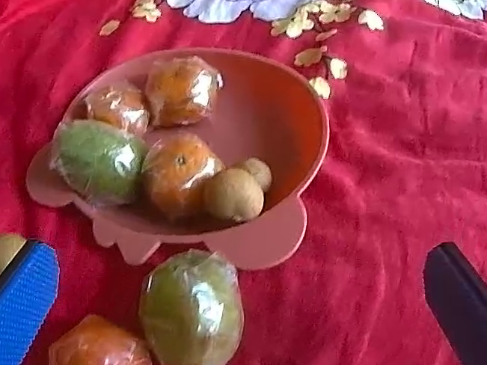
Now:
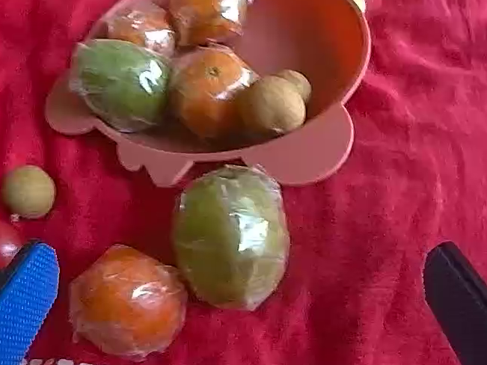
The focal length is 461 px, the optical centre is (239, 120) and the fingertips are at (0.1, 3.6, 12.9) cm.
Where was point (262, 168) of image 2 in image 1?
[222, 254]
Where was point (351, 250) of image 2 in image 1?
[298, 330]
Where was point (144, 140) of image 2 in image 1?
[117, 217]
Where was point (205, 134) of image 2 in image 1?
[173, 214]
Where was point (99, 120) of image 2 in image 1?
[76, 195]
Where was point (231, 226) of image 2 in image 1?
[191, 307]
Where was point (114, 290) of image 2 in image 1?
[87, 358]
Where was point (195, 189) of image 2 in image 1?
[160, 273]
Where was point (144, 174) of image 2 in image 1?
[116, 251]
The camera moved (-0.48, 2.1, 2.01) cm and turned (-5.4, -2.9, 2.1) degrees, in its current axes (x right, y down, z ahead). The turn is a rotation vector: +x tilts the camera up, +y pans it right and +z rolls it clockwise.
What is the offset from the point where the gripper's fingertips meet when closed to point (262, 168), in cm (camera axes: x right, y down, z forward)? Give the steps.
Match in image 1: (222, 254)
Lens distortion: too large to triangulate
Depth ≈ 18.2 cm
Right of the camera = (x − centre x) × depth / focal length = (262 − 239) × 18.2 / 461 = 0.9 cm
Down from the camera = (y − centre y) × depth / focal length = (168 − 120) × 18.2 / 461 = 1.9 cm
From the fingertips = (right, down, depth) − fingertips = (0.9, 1.9, 18.2) − (0.1, 3.6, 12.9) = (0.8, -1.7, 5.3) cm
Is that point where the fingertips would close? no
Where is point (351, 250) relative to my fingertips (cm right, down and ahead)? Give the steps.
Match in image 1: (298, 330)
Lens distortion: too large to triangulate
Depth ≈ 16.2 cm
Right of the camera ≈ 4.1 cm
Down from the camera ≈ 4.8 cm
From the fingertips = (right, down, depth) − fingertips = (4.1, 4.8, 16.2) − (0.1, 3.6, 12.9) = (4.0, 1.2, 3.3) cm
Is that point where the fingertips would close? no
